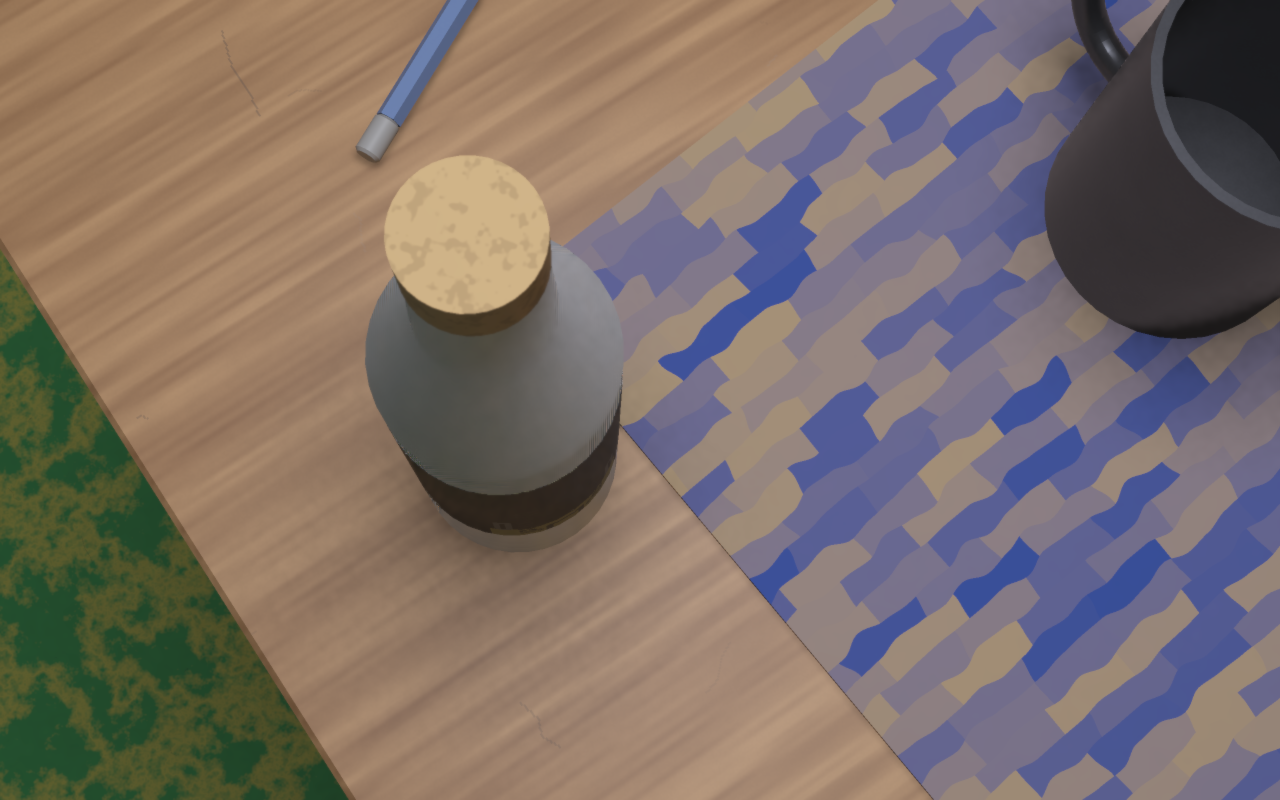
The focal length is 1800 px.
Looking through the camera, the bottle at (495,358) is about 36.0 cm away.
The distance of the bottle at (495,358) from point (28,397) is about 124.9 cm.
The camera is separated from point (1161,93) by 46.1 cm.
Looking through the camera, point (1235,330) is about 56.5 cm away.
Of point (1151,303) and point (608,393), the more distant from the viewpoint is point (1151,303).
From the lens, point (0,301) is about 152.7 cm away.
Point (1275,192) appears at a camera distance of 57.0 cm.
